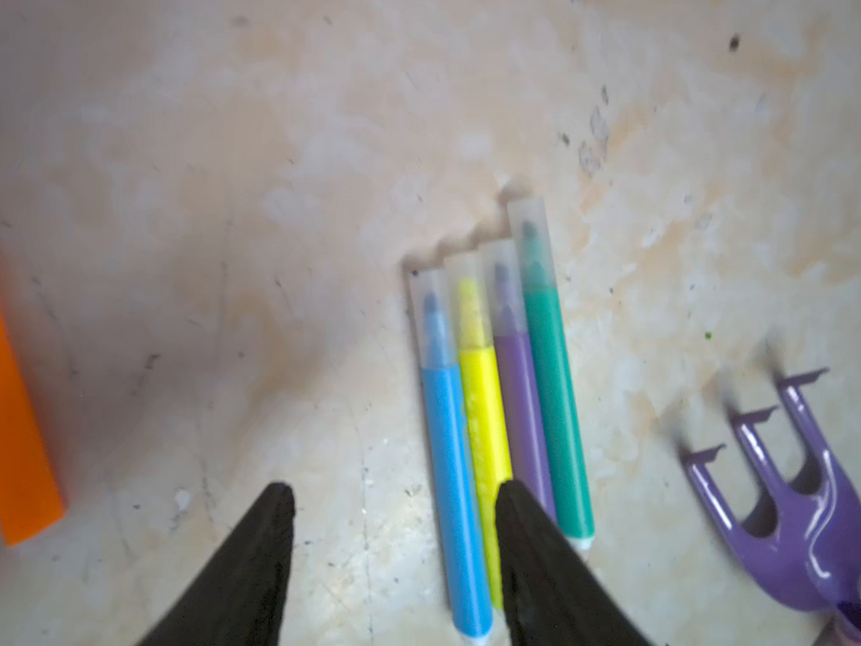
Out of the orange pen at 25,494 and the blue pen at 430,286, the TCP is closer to the blue pen.
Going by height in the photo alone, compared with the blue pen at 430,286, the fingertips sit lower.
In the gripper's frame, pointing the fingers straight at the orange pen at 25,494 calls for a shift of 0.118 m left and 0.035 m down.
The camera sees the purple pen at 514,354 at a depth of 0.166 m.
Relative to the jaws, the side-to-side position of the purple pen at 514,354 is 0.048 m right.
